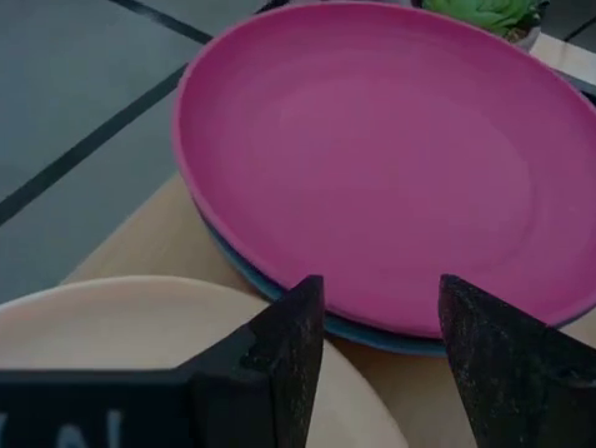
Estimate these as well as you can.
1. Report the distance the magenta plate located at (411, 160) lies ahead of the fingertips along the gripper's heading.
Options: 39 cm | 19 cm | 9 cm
9 cm
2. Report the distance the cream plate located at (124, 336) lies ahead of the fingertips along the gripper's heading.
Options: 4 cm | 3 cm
3 cm
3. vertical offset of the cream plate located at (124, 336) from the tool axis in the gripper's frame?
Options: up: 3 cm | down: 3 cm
down: 3 cm
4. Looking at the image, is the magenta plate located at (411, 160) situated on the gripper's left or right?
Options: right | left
right
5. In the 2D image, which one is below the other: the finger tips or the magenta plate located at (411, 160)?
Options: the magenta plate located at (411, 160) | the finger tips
the finger tips
